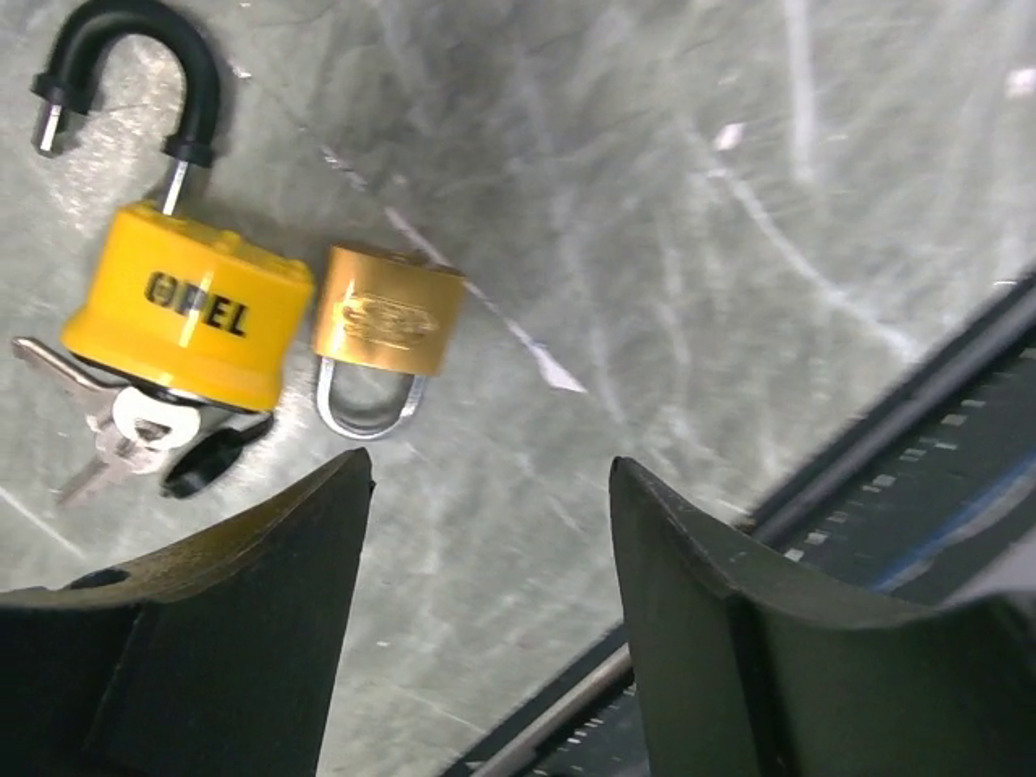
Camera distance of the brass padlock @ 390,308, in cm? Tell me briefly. It's roughly 17.0 cm from the lens.
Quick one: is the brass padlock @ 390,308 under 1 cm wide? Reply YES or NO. NO
